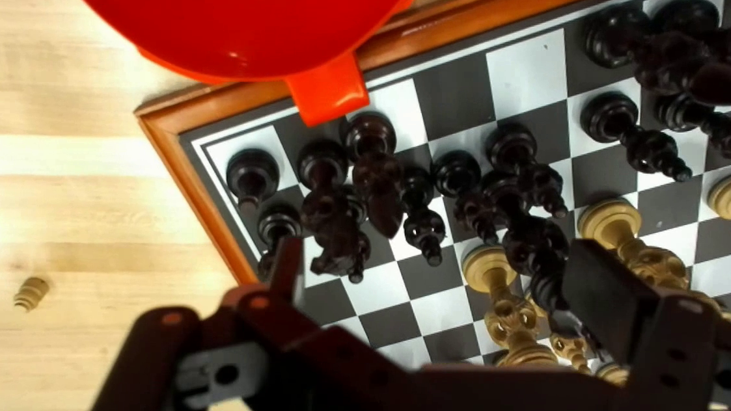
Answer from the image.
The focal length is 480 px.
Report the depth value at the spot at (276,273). Around 0.130 m.
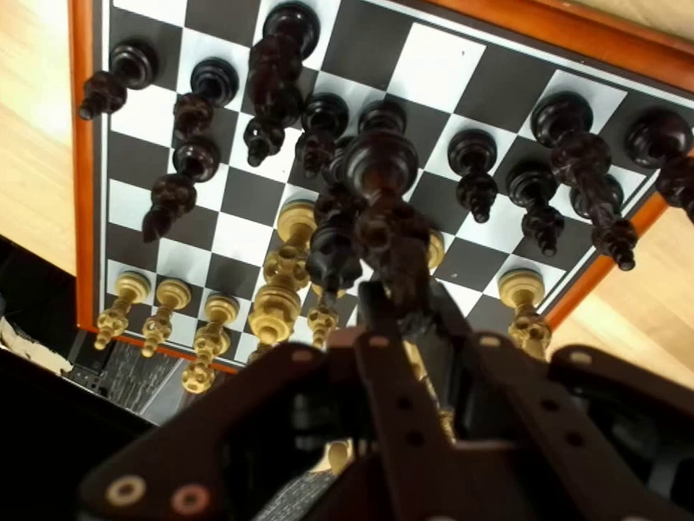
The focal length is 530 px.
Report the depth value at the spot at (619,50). Around 0.280 m.
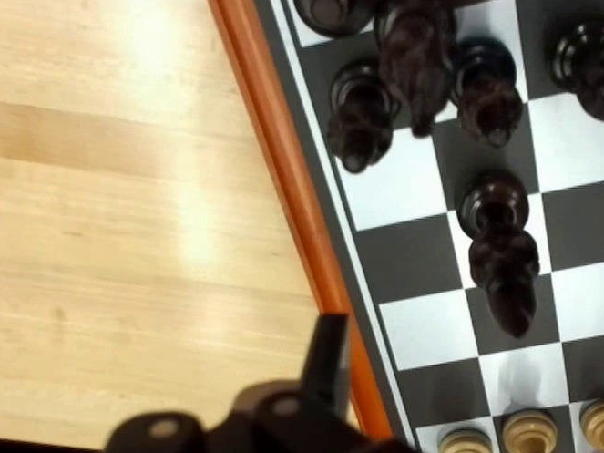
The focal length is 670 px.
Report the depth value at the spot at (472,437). Around 0.326 m.
